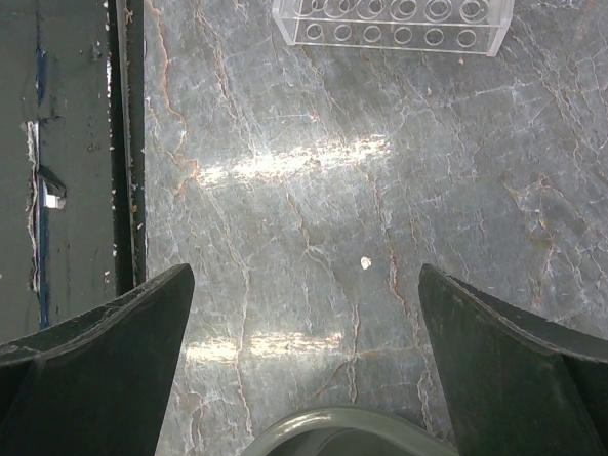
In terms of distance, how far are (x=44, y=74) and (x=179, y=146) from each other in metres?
0.133

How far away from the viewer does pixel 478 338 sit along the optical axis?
3.88 inches

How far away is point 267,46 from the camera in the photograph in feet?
0.888

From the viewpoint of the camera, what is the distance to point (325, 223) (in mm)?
250

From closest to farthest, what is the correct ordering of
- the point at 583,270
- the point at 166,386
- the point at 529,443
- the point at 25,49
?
1. the point at 529,443
2. the point at 166,386
3. the point at 583,270
4. the point at 25,49

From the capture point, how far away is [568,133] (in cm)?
22.2

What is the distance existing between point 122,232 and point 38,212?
0.069m

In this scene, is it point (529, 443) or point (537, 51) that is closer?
point (529, 443)

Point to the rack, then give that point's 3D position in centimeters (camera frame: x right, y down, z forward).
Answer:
(394,11), at (5.4, -12.9, 23.5)

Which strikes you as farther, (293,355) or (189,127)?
(189,127)

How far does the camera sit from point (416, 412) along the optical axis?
227 mm

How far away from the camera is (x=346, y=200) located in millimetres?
248

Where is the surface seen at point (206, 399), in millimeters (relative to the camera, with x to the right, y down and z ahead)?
(-62, 109, 256)

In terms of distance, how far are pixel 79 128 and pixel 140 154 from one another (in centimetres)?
5.5

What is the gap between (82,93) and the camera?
29.9cm

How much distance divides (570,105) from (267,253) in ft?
0.652

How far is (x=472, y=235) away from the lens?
229 millimetres

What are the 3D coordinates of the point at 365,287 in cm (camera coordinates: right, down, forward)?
(3.7, 3.6, 24.0)
